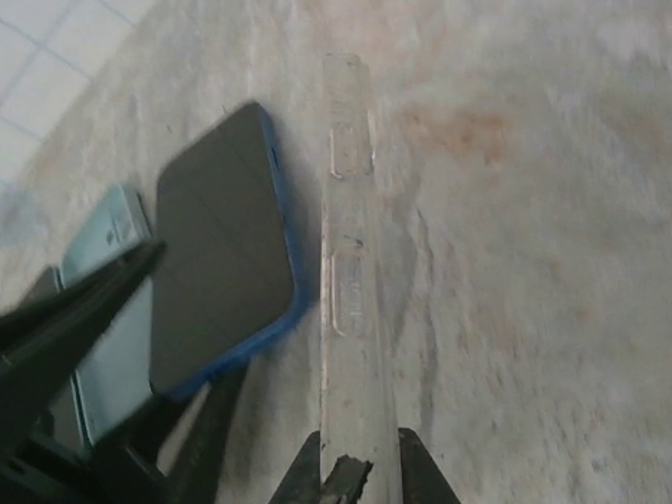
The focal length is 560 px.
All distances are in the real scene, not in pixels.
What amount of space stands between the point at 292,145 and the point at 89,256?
0.169 m

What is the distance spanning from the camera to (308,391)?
214 millimetres

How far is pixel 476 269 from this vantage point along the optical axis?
18.6 centimetres

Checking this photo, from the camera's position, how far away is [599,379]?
0.151 m

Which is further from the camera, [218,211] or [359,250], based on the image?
[218,211]

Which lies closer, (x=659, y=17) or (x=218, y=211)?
(x=659, y=17)

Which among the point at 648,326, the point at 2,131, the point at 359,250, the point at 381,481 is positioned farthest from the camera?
the point at 2,131

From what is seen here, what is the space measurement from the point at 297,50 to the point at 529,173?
15.5 centimetres

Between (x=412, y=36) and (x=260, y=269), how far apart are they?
0.389 feet

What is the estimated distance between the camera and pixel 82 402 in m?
0.300

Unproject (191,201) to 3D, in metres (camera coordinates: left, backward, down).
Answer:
(0.071, -0.280, -0.025)

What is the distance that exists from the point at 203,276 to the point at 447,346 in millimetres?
118

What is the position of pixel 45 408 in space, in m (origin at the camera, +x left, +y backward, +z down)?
(0.075, -0.147, 0.041)

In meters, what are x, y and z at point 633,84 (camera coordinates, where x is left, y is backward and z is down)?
(-0.093, -0.172, -0.052)

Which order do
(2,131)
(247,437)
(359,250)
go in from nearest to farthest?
(359,250)
(247,437)
(2,131)

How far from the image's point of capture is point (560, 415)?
0.155 metres

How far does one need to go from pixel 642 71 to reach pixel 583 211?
48 mm

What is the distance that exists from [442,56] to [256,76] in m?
0.119

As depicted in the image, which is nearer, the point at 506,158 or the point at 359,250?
the point at 359,250

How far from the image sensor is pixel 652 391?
14.2 centimetres

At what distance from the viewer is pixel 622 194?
0.163 metres

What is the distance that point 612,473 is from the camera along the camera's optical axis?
142 mm

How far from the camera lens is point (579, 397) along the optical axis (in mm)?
153
